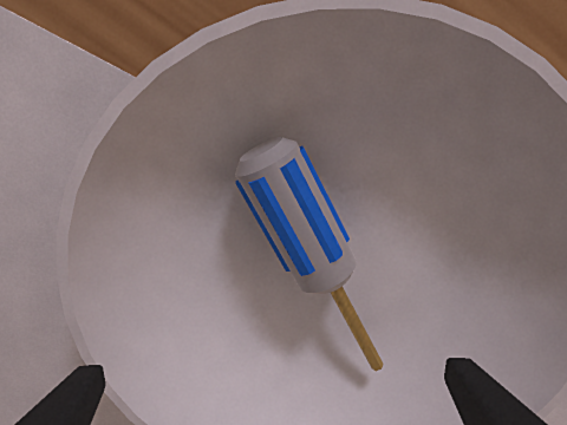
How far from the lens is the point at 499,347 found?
0.496 feet

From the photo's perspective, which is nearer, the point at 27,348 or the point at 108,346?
the point at 108,346

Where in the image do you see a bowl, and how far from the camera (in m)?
[418, 193], 0.146 m

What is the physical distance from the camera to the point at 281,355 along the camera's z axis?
168 millimetres

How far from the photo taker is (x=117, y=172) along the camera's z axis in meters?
0.12

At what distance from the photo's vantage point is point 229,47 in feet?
0.36

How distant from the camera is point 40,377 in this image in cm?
18.0

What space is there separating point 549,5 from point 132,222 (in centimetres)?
13.1

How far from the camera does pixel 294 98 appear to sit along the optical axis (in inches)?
5.14

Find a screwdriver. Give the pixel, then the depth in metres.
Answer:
(301, 226), 0.128 metres

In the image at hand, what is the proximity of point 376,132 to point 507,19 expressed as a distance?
47 mm

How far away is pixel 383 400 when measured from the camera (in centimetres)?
16.5

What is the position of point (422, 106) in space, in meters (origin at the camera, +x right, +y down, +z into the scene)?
(0.038, -0.029, 0.130)

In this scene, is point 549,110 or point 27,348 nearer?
point 549,110

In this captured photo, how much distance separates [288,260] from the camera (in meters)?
0.14

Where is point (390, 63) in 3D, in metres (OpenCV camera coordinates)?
(0.027, -0.037, 0.119)

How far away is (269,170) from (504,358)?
9.7 cm

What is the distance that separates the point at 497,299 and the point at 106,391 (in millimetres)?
123
